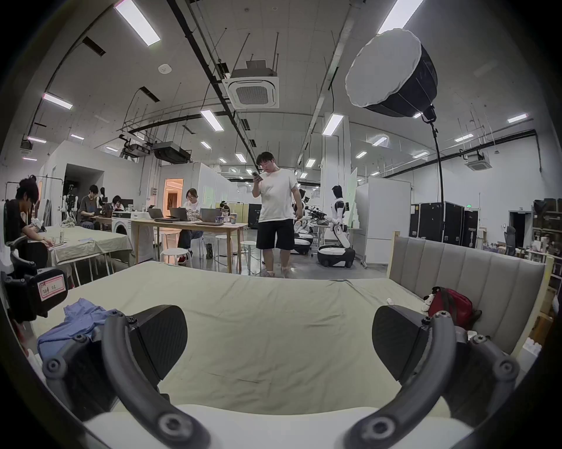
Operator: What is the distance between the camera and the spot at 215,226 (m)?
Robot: The spot at 215,226 sits about 1.85 metres away.
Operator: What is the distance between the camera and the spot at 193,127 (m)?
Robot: The spot at 193,127 sits about 6.24 metres away.
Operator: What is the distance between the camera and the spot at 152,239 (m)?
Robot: The spot at 152,239 sits about 2.39 metres away.
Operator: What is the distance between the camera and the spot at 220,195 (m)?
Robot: The spot at 220,195 sits about 7.84 metres away.
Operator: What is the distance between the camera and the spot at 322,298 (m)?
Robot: The spot at 322,298 sits about 0.84 metres away.
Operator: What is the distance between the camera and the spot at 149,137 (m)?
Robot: The spot at 149,137 sits about 5.19 metres away.
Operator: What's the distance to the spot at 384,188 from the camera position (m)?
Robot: 2.82 metres or so.
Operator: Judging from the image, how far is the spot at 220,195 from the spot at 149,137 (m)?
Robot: Around 4.56 metres.
